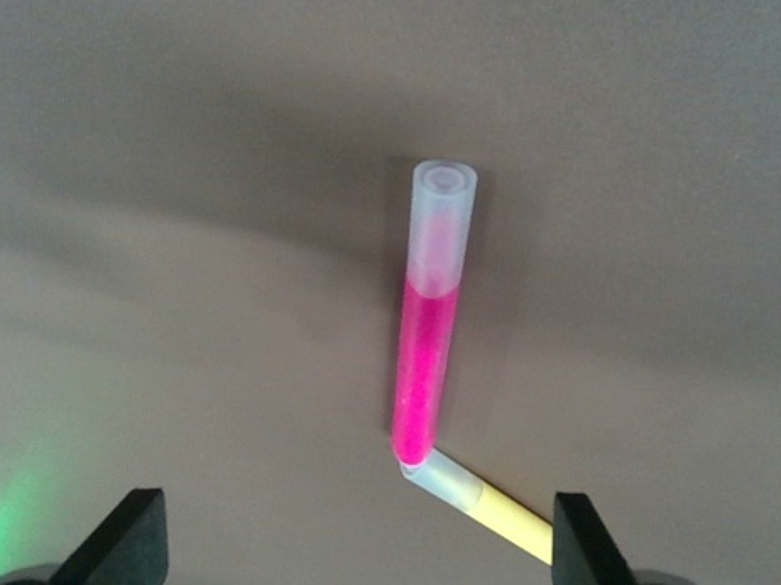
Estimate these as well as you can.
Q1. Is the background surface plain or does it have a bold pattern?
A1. Plain, with a faint grainy texture.

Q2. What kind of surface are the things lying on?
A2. A plain, flat greyish-brown surface.

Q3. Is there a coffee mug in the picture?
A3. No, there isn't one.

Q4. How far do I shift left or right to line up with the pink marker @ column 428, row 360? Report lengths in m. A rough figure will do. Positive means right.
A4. 0.02

